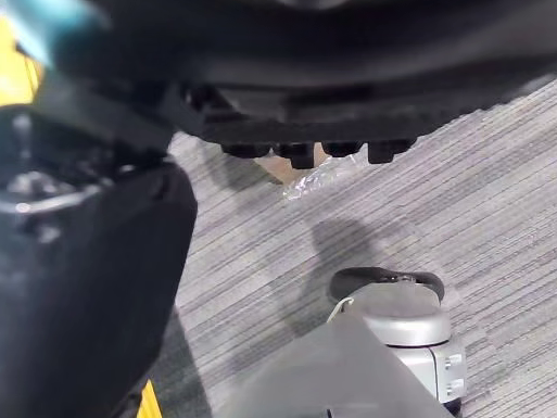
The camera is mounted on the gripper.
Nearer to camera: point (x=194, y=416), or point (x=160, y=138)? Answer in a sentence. The nearer to the camera, of point (x=194, y=416) and point (x=160, y=138), is point (x=160, y=138).
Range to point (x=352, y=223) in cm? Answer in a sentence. The range from the camera to point (x=352, y=223) is 59.8 centimetres.
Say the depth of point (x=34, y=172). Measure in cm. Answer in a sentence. Point (x=34, y=172) is at a depth of 4.2 centimetres.
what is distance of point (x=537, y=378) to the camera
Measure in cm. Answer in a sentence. The depth at point (x=537, y=378) is 49.3 centimetres.
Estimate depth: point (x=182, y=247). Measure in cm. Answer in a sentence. The range from the camera to point (x=182, y=247) is 6.6 centimetres.
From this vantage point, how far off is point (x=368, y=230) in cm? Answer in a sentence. The depth at point (x=368, y=230) is 58.8 centimetres.
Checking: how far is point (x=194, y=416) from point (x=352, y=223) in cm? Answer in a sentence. distance from point (x=194, y=416) to point (x=352, y=223) is roughly 46.6 centimetres
